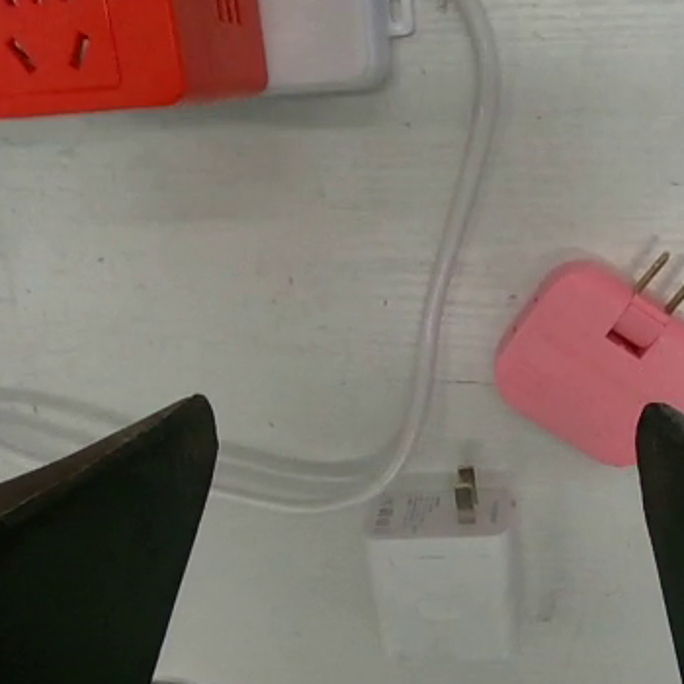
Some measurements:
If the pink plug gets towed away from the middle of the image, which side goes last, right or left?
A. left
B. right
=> A
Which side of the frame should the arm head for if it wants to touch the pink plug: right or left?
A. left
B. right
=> B
